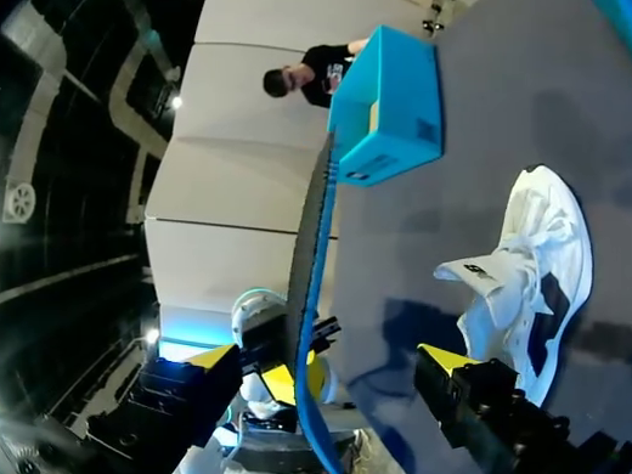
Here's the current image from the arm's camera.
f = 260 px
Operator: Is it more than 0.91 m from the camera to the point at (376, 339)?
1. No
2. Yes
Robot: 1
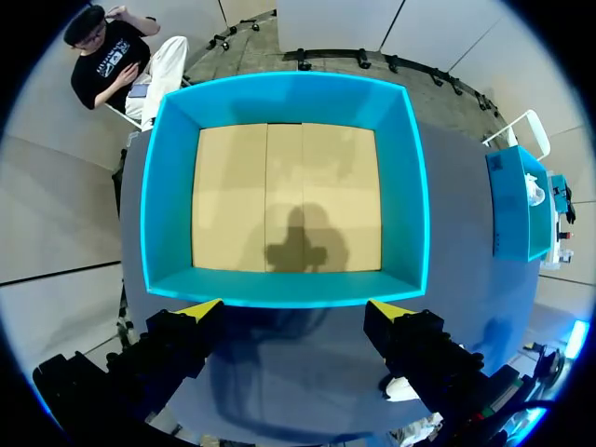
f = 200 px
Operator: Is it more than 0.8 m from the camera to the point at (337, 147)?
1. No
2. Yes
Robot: 1
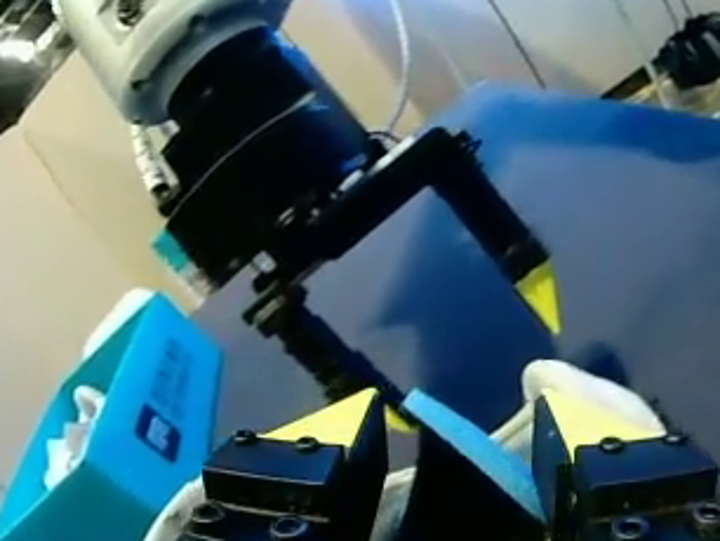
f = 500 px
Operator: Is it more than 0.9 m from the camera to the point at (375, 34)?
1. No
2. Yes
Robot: 2
